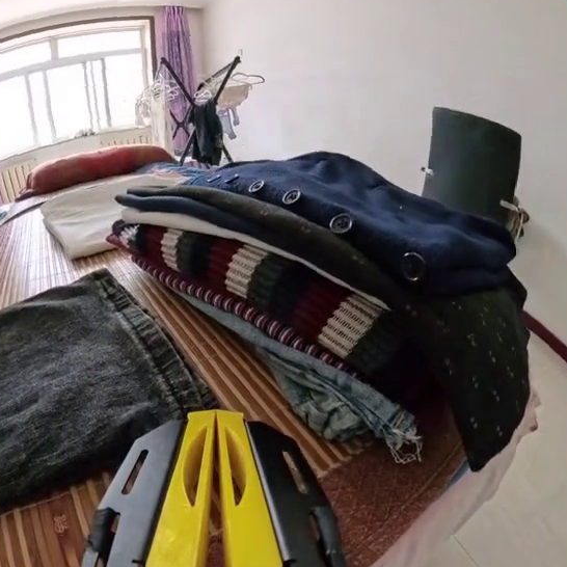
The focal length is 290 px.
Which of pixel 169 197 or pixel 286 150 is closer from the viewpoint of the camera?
pixel 169 197

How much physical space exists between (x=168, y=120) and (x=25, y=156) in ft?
6.91

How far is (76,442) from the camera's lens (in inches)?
5.48

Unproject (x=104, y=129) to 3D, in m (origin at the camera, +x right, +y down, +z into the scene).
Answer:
(-2.246, -2.340, 3.476)

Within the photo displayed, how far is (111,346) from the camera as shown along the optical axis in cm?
23.5

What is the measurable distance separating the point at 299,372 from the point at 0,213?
1.47m

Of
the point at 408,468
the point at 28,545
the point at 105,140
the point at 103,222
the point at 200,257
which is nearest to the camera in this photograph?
the point at 28,545

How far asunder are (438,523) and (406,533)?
5.2cm

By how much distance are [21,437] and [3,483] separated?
38 mm

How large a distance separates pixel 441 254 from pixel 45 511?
0.31m

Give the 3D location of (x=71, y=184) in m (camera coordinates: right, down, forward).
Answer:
(-0.902, -0.526, 1.119)

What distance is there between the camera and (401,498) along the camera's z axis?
7.07 inches

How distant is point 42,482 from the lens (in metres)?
0.11

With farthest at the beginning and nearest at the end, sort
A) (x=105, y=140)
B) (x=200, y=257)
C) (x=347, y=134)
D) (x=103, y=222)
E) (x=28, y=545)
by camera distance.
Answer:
(x=105, y=140), (x=347, y=134), (x=103, y=222), (x=200, y=257), (x=28, y=545)

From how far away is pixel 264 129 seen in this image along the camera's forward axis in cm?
322.8

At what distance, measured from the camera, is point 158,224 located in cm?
32.6

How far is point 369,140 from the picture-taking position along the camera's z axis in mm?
2307

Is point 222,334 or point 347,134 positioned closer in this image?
point 222,334

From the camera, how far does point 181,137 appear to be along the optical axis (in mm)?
3103

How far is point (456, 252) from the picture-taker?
0.656 feet

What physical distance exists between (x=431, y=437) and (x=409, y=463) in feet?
0.14

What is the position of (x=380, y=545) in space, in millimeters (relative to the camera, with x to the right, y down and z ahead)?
(80, 169, 147)

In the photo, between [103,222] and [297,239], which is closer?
[297,239]
